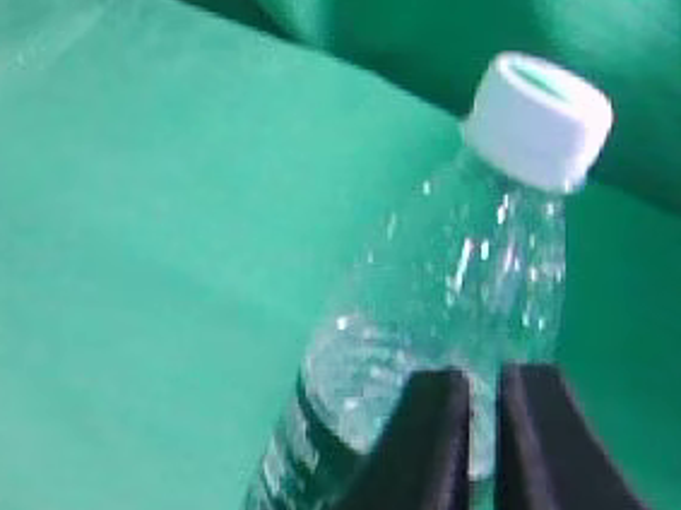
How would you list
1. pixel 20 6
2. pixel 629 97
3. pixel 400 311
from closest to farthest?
1. pixel 400 311
2. pixel 20 6
3. pixel 629 97

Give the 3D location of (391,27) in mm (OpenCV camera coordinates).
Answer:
(31, -142, 729)

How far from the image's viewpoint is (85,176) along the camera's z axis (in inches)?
20.63

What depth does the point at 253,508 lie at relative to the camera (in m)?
0.32

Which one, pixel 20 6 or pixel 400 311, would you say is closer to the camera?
pixel 400 311

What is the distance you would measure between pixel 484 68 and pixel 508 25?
32 mm

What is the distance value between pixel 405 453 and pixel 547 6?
634 mm

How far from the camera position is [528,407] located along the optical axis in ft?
0.35

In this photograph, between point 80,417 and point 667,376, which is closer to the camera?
point 80,417

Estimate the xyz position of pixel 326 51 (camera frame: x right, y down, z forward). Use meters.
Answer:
(-0.010, -0.129, 0.747)

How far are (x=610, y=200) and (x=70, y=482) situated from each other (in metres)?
0.43

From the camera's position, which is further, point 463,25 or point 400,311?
point 463,25

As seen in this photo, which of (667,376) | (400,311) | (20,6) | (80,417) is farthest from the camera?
(20,6)

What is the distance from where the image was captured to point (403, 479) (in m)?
0.10

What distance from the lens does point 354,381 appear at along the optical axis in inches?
11.50

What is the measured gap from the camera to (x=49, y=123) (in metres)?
0.55

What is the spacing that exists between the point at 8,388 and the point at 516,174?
201 millimetres

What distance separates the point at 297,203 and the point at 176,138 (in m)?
0.07

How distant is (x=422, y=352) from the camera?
0.29m

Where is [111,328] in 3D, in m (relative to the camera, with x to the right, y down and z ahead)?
(-0.081, 0.025, 0.440)

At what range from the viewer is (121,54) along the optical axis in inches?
25.25

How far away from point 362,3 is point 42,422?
0.41 m

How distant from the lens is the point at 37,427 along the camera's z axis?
386 millimetres
